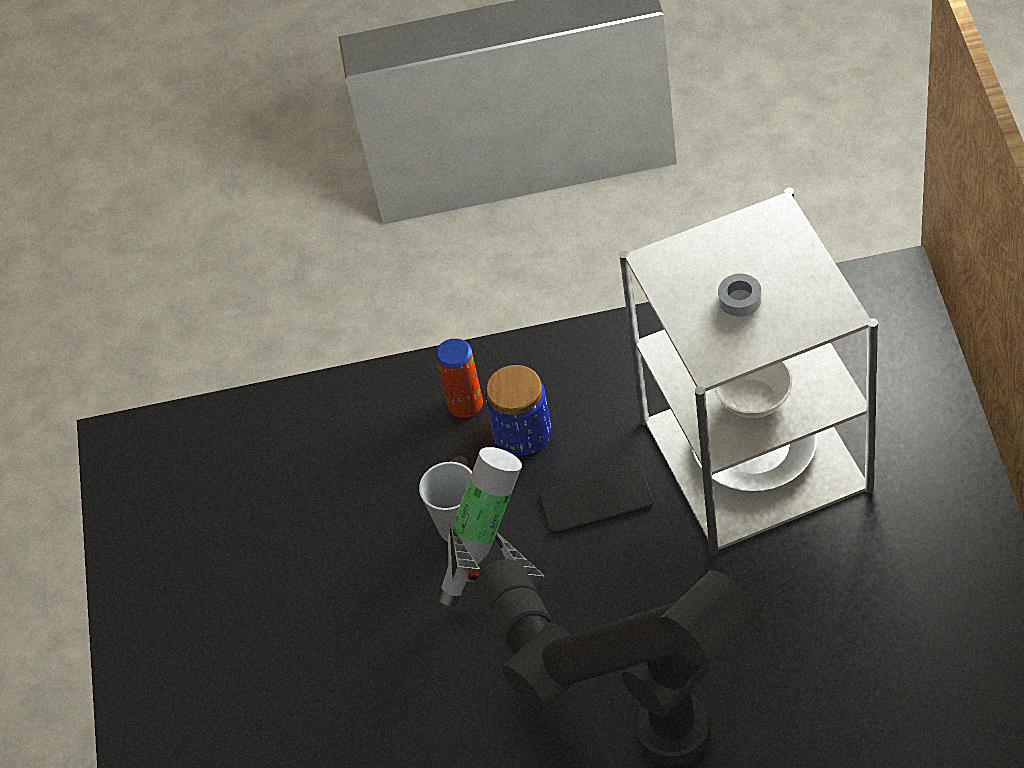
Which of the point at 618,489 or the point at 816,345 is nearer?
the point at 816,345

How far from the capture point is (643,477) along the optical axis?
3174 millimetres

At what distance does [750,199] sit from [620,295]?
1.172 feet

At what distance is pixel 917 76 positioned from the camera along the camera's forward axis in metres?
4.731

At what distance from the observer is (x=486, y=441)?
3.254 m

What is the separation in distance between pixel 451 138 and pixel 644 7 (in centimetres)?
47.9

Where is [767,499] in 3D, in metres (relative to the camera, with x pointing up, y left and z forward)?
(-0.163, -0.361, 3.129)

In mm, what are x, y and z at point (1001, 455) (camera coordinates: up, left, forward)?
(-101, -690, 3124)

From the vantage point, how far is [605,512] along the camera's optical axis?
3.148 metres

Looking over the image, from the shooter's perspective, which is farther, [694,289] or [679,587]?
[679,587]

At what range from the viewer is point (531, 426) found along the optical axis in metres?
3.174

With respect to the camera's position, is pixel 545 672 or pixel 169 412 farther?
pixel 169 412

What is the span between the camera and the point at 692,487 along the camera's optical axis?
3.156m

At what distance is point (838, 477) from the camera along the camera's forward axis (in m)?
3.136

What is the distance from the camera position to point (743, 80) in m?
4.785

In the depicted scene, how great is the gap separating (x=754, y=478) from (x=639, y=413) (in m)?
0.199

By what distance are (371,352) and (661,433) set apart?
135.9 cm
